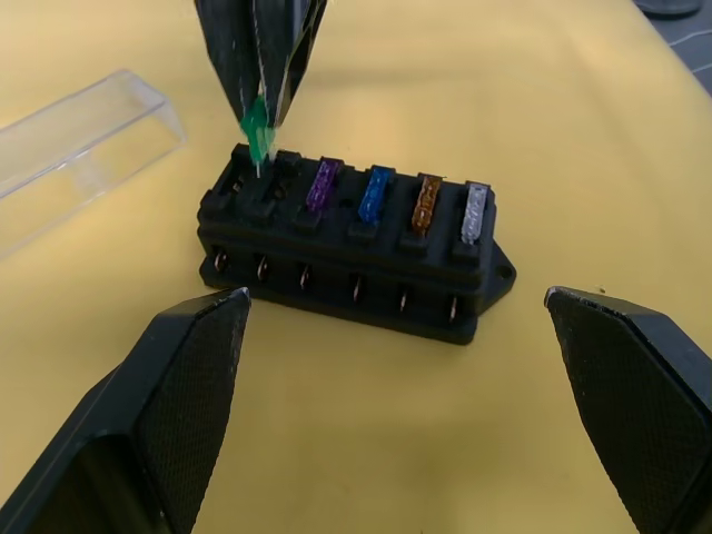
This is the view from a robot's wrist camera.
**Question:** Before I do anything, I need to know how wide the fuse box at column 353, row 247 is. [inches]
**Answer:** approx. 2.1 inches

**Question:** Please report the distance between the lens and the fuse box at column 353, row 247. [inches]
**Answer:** approx. 5.5 inches

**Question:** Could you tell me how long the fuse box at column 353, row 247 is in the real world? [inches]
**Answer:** approx. 4.5 inches

